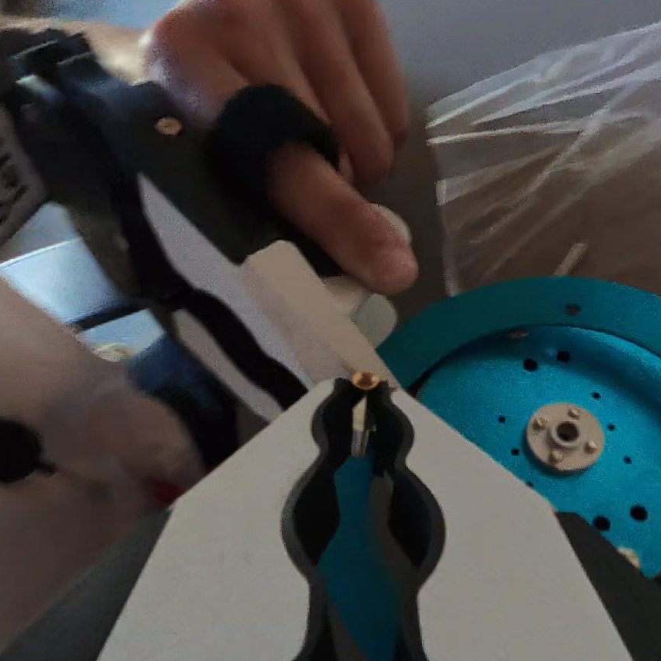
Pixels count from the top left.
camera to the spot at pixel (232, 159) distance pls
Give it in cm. 17.5 cm
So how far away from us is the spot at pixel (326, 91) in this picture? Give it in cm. 21.6 cm
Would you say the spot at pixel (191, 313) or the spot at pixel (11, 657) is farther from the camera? the spot at pixel (191, 313)
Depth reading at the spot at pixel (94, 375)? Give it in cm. 33.6 cm
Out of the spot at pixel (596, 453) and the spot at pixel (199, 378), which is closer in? the spot at pixel (596, 453)
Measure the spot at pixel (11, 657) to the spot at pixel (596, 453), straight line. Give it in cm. 13.5 cm
